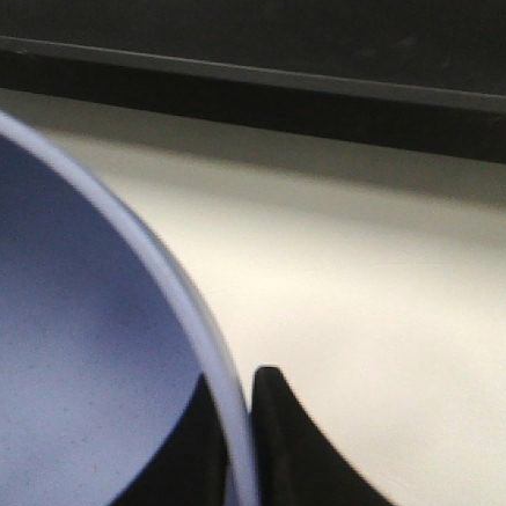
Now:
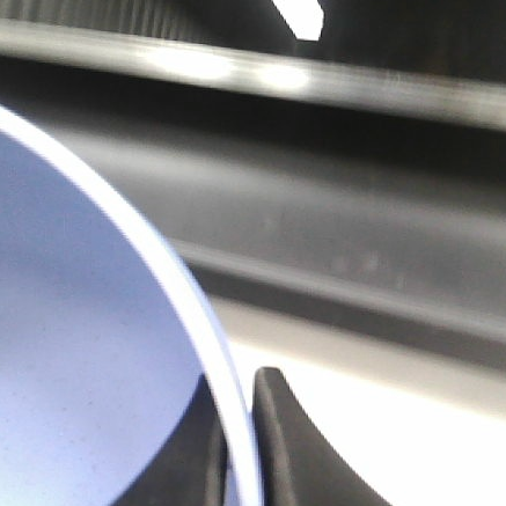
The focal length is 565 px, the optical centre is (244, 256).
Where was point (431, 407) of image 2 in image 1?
[485, 217]
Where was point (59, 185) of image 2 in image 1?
moved
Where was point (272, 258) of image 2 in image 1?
[280, 60]
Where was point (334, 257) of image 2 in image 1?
[359, 47]
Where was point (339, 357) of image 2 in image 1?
[373, 173]
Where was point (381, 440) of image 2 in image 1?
[427, 260]
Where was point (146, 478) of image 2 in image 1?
on the gripper
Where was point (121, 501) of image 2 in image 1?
on the gripper
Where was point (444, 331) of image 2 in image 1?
out of view
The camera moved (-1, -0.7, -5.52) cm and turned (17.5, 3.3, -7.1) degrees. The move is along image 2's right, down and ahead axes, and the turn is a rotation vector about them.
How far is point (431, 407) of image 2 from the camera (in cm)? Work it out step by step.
Same point in image 1: (485, 217)
Lens distortion: small
With the camera's turn undone = (485, 217) rotated by (-17.5, -3.3, 7.1) degrees = (447, 420)
Disparity in x = 447 − 431 = 16 px
Pixels from centre = 447 − 244 = 203 px
Depth = (focal length × move right − pixels from centre × move ahead) / disparity = (565 × (-1) − 203 × (-5.52)) / 16 = (-565 − (-1120.56)) / 16 = 555.56 / 16 = 34.7 cm
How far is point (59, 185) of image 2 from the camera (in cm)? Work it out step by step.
Same point in image 1: it moved, so can't triangulate
Depth by eye ≈ 11.9 cm
